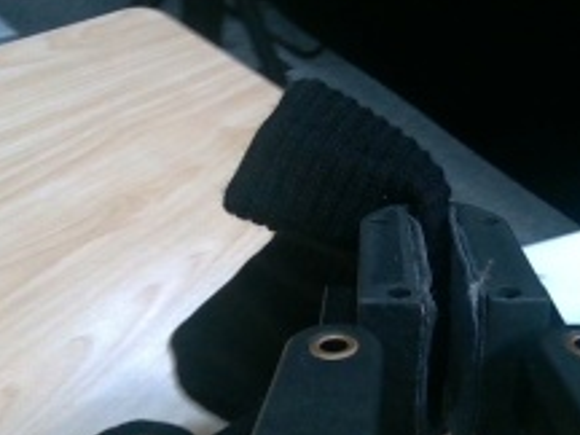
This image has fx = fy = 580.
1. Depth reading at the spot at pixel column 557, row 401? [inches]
2.4 in
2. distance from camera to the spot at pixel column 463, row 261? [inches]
3.3 in
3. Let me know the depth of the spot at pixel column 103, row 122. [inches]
18.2 in
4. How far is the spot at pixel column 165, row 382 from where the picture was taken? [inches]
12.7 in
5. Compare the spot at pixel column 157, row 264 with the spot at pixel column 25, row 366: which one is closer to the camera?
the spot at pixel column 25, row 366
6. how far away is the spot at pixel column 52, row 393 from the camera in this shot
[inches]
12.2 in
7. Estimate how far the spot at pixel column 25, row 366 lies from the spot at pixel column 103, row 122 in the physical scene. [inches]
8.1 in
